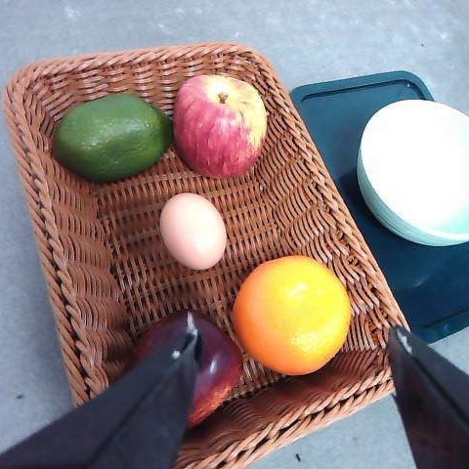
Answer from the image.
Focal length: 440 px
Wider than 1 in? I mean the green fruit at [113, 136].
Yes.

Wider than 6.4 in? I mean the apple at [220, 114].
No.

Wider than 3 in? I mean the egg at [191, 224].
No.

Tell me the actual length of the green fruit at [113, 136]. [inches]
About 3.3 in.

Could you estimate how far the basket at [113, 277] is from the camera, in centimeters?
About 31.3 cm.

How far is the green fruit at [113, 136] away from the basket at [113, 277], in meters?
About 0.099 m.

